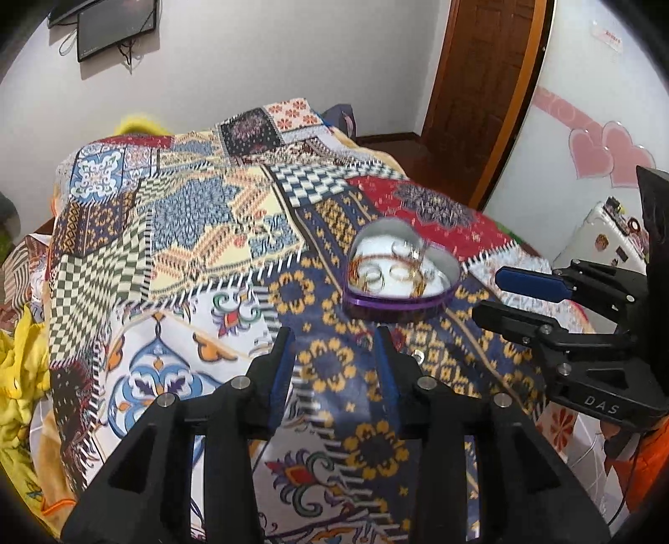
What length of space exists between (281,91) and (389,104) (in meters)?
0.879

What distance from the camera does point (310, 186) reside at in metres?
0.321

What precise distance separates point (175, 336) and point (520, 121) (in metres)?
1.278

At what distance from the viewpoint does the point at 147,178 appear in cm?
38.6

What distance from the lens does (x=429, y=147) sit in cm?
189.9

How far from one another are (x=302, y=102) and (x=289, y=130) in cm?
14.8

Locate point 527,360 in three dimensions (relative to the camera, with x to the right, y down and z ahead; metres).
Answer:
(0.166, 0.078, 0.168)

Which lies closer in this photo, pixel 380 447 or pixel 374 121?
pixel 380 447

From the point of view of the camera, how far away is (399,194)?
0.314m

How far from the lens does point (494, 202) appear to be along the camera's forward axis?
1059 millimetres

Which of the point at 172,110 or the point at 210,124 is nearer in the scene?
the point at 172,110

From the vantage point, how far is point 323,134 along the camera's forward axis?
0.607 m

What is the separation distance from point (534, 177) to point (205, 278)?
3.969 feet

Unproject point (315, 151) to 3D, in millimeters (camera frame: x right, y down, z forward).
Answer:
(-48, -280, 559)

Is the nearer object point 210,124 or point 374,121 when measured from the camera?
point 210,124

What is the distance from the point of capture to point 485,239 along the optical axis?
0.895 feet

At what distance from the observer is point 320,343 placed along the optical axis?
0.190 meters

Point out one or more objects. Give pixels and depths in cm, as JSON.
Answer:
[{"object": "purple heart-shaped box", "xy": [439, 293], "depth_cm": 18.1}, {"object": "wooden door", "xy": [480, 84], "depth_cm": 120.5}, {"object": "patchwork blanket", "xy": [200, 218], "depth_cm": 26.2}]
